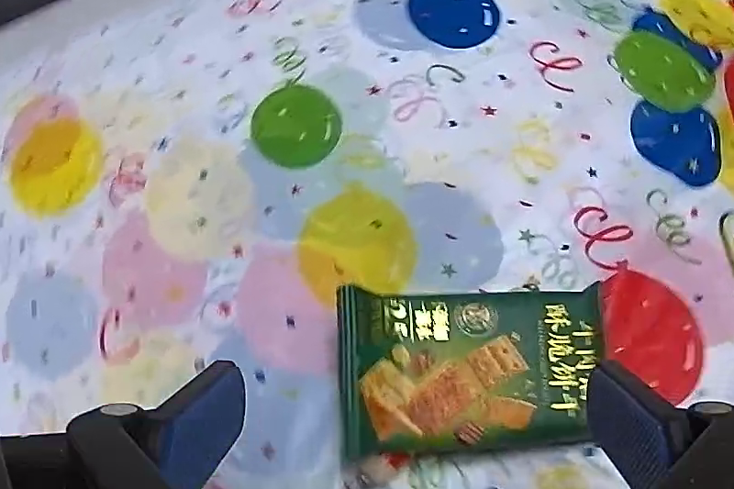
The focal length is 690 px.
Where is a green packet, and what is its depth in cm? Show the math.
Location: (441, 372)
Endpoints: (469, 294), (472, 448)
Span in the image = sqrt((472 - 469)^2 + (448 - 294)^2) = 154 px
Real span: about 4.7 cm
Depth = focal length * real span / span in the image = 690 * 4.7 / 154 = 21.1 cm
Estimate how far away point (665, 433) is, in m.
0.10
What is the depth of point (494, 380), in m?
0.20
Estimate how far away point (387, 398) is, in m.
0.19
